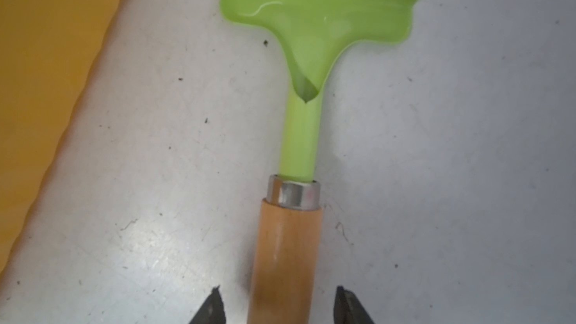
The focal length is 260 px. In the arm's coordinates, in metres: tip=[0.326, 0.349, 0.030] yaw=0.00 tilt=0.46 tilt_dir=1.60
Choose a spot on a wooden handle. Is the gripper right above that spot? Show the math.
Wooden handle: at (289, 229)
Going straight down, the gripper lands at: (283, 306)
Offset right in the image ~ 0.002 m
Offset up in the image ~ 0.028 m
Image right, in the arm's axes = (cos(yaw), sin(yaw)) = (cos(0.00), sin(0.00)) = (1.000, 0.000)
Image up, in the arm's axes = (-sin(yaw), cos(yaw)) = (0.000, 1.000)
Move = offset right * image right + offset up * image up = 0.002 * (1.000, 0.000) + 0.028 * (0.000, 1.000) = (0.002, 0.028) m
Target = tip + move = (0.326, 0.349) + (0.002, 0.028) = (0.328, 0.377) m
Length of the move = sqrt(0.002**2 + 0.028**2) = 0.028 m
Lined up (within 0.02 m)? 0.028 >= 0.02, so no
